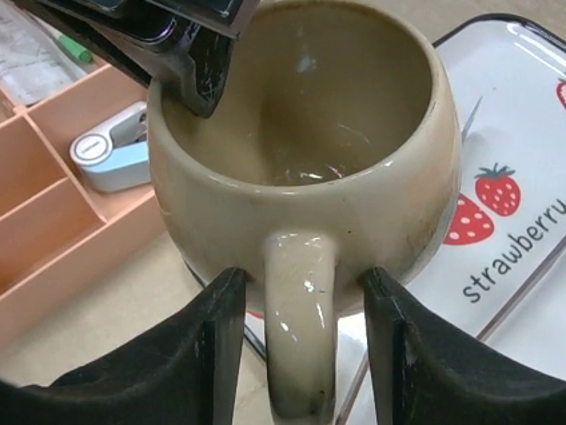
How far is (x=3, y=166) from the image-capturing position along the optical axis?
0.311 metres

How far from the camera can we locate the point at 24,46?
41.7 centimetres

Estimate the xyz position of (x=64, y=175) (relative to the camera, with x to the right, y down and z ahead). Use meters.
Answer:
(-0.134, -0.023, 0.329)

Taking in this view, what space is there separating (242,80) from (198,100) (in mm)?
32

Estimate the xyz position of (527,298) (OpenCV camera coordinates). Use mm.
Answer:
(155, 54, 322)

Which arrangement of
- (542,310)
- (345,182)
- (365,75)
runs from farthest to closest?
(542,310) → (365,75) → (345,182)

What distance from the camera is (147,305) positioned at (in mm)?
332

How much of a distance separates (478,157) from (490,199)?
38 millimetres

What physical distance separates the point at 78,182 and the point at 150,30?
223mm

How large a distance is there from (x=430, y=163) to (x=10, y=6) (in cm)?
44.2

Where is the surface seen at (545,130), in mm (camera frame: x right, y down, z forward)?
(202, -63, 394)

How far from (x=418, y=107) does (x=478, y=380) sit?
109 mm

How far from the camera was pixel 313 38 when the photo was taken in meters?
0.180

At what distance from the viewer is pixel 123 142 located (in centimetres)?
34.0

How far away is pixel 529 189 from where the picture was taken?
1.200ft

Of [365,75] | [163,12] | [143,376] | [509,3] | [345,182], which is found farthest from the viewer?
[509,3]

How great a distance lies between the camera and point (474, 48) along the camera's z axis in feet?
1.438

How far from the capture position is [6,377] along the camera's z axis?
31.1cm

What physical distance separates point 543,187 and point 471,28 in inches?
6.24

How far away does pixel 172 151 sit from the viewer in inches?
5.37

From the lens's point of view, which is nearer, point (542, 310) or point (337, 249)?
point (337, 249)

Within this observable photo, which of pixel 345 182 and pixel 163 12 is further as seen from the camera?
pixel 345 182

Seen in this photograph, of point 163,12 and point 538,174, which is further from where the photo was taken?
point 538,174
